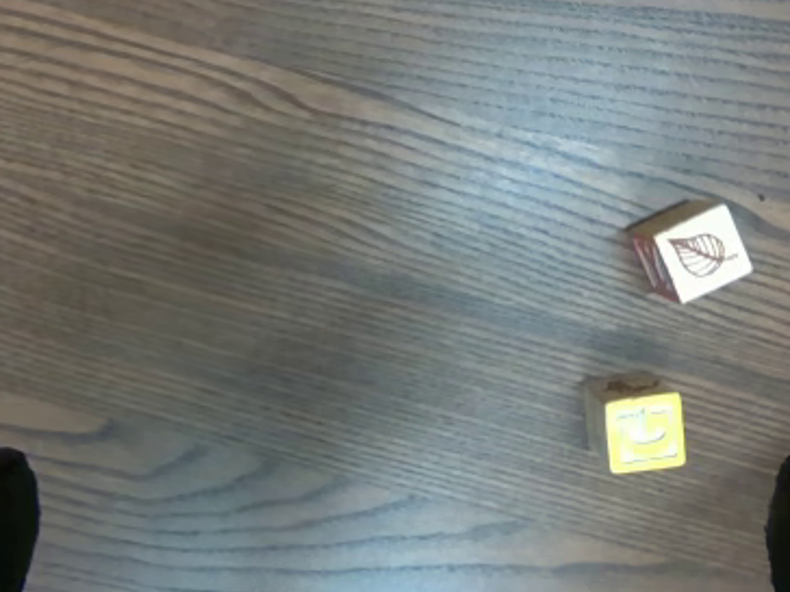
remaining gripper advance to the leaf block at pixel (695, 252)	17.0 cm
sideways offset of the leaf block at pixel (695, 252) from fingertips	right 11.6 cm
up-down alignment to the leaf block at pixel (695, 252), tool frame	down 5.0 cm
